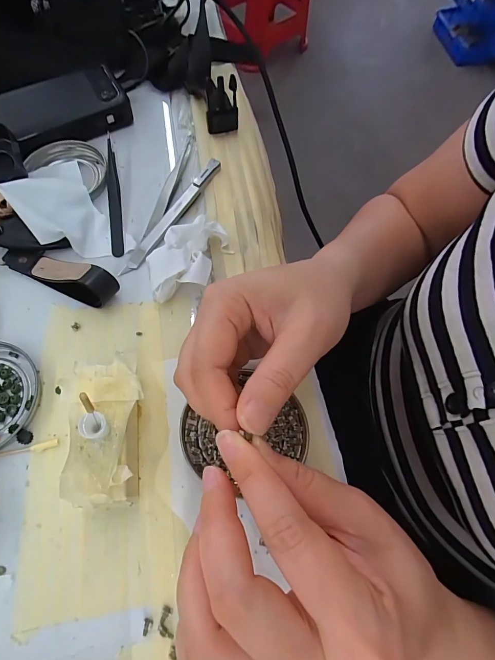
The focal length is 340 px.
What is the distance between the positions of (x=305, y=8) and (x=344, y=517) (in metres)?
2.249

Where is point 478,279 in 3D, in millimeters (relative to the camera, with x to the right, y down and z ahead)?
(129, -28, 215)

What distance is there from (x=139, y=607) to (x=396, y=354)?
26.7cm

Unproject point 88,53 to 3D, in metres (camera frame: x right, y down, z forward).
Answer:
(-0.179, -0.306, 0.366)

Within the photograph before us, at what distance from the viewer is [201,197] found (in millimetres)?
304

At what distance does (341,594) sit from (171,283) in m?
0.202

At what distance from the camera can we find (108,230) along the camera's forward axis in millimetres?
283

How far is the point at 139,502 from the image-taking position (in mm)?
199

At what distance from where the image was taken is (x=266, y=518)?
0.121m

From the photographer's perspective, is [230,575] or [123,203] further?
[123,203]

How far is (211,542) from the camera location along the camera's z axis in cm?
11.8

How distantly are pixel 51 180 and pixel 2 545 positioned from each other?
278mm

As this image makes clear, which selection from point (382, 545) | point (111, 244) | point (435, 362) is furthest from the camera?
point (111, 244)

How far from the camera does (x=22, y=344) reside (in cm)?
23.2

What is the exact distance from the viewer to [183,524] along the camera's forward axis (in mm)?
193

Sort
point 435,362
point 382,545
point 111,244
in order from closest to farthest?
1. point 382,545
2. point 435,362
3. point 111,244

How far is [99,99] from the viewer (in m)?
0.317

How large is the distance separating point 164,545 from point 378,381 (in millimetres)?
224

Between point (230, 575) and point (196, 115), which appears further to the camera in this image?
point (196, 115)

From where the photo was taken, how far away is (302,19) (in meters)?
1.697

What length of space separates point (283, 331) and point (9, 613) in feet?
0.705

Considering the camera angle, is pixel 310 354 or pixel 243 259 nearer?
pixel 310 354

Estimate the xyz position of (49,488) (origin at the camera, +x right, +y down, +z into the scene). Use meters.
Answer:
(-0.125, 0.100, 0.196)
